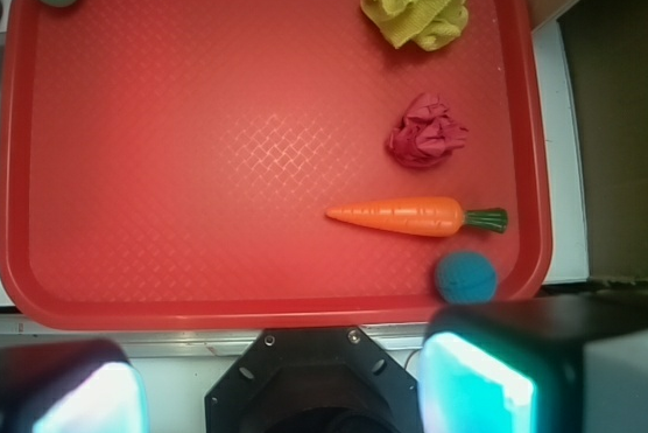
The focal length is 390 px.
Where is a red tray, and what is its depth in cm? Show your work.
Pixel: (189, 174)
Edges: (0, 135), (542, 135)
Apparent span = 542 - 0 = 542 px
Actual span ~ 41.0 cm
Distance = focal length * actual span / apparent span = 390 * 41.0 / 542 = 29.5 cm
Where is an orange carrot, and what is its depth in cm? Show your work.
Pixel: (403, 217)
Edges: (328, 217), (507, 217)
Apparent span = 507 - 328 = 179 px
Actual span ~ 12.8 cm
Distance = focal length * actual span / apparent span = 390 * 12.8 / 179 = 27.9 cm
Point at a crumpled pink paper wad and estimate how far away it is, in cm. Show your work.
Pixel: (427, 133)
Edges: (398, 163), (449, 112)
Apparent span = sqrt((449 - 398)**2 + (163 - 112)**2) = 72 px
Actual span ~ 5.0 cm
Distance = focal length * actual span / apparent span = 390 * 5.0 / 72 = 27.1 cm
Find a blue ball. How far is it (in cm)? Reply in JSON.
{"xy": [466, 274], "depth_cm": 24.9}
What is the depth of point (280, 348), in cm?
26.7
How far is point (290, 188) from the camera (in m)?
0.29
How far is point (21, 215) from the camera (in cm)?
27.9
